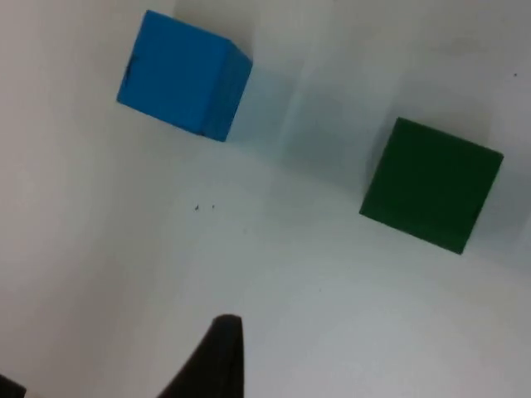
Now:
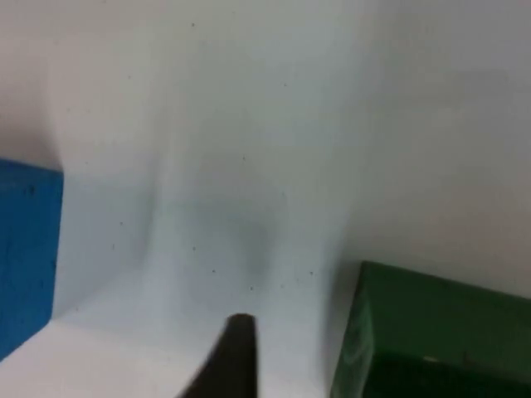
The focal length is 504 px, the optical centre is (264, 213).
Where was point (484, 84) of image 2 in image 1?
[467, 44]
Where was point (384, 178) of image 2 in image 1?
[412, 83]
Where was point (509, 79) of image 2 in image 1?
[478, 43]
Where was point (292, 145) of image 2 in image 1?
[370, 61]
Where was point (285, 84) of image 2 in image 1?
[372, 32]
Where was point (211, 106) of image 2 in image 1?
[334, 38]
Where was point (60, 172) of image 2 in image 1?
[251, 62]
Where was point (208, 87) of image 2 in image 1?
[335, 28]
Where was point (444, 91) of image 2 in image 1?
[447, 45]
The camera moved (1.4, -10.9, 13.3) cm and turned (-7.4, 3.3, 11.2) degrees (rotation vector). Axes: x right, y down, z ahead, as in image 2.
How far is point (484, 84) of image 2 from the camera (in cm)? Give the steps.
Match in image 1: (467, 44)
Lens distortion: small
With the camera's turn undone = (467, 44) rotated by (7.4, -3.3, -11.2) degrees = (401, -63)
Shift in y = -63 - 84 = -147 px
Pixels from centre = -63 - 213 = -276 px
Depth = (focal length * move down - pixels from centre * move ahead) / shift = (504 * (-10.9) - (-276) * 13.3) / (-147) = (-5493.6 - (-3670.8)) / (-147) = -1822.8 / (-147) = 12.4 cm
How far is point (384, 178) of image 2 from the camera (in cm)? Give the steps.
Match in image 1: (412, 83)
Lens distortion: small
With the camera's turn undone = (412, 83) rotated by (7.4, -3.3, -11.2) degrees = (352, -11)
Shift in y = -11 - 178 = -189 px
Pixels from centre = -11 - 213 = -224 px
Depth = (focal length * move down - pixels from centre * move ahead) / shift = (504 * (-10.9) - (-224) * 13.3) / (-189) = (-5493.6 - (-2979.2)) / (-189) = -2514.4 / (-189) = 13.3 cm
